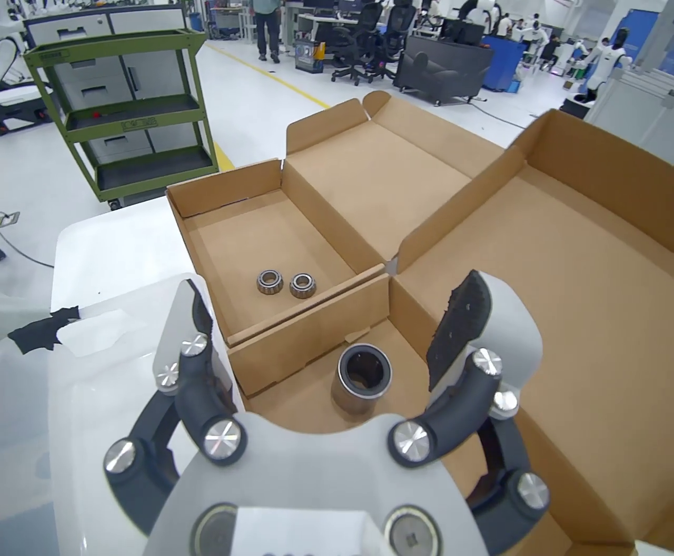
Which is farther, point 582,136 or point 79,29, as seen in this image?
point 79,29

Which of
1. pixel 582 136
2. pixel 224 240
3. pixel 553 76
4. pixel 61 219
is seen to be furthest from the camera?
pixel 553 76

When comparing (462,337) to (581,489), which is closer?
(462,337)

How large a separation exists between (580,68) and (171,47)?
6.474 m

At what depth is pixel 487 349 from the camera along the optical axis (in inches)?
2.98

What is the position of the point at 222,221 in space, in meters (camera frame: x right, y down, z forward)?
(-0.189, -0.083, 0.450)

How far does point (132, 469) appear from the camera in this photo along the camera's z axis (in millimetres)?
61

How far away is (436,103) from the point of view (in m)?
2.964

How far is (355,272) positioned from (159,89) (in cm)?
155.4

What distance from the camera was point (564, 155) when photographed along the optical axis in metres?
0.233

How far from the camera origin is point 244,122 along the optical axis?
2142 mm

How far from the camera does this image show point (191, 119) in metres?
1.196

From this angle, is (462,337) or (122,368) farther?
(122,368)

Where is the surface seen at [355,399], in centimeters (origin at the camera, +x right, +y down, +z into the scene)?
(2.4, 11.8, 22.6)

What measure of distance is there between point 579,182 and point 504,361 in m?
0.277

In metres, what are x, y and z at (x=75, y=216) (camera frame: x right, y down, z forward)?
(-1.356, -0.282, 1.285)

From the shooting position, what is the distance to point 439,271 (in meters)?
0.283

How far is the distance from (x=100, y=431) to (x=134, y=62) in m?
1.596

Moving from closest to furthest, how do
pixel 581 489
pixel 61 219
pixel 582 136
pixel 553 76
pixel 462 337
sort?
pixel 462 337, pixel 581 489, pixel 582 136, pixel 61 219, pixel 553 76

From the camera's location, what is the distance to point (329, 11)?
336.7cm

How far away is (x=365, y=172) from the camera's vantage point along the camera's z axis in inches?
16.77

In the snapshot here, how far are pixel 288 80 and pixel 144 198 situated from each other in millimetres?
2662

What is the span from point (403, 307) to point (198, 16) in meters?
6.054
